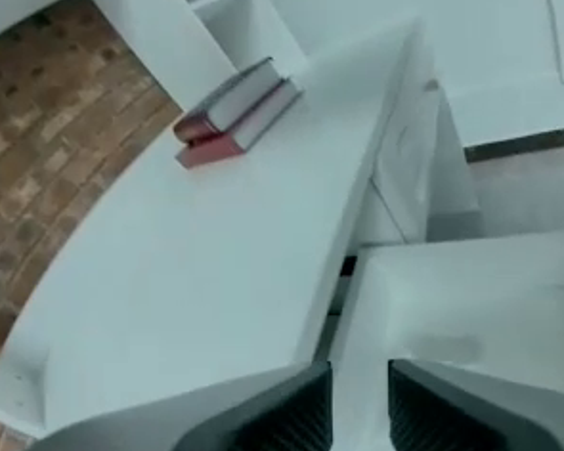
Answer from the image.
which is deeper the point at column 455, row 402 or the point at column 129, row 358
Options: the point at column 129, row 358 | the point at column 455, row 402
the point at column 129, row 358
What's nearer the camera in this picture, the point at column 377, row 151 or the point at column 501, row 117?
Options: the point at column 377, row 151 | the point at column 501, row 117
the point at column 377, row 151
Find the real distance, not the image one, between the point at column 222, row 283 and the point at column 205, row 79.
Options: 566mm | 1098mm | 2132mm
566mm
Say the depth of the point at column 222, row 283.
Options: 113mm | 243mm
243mm
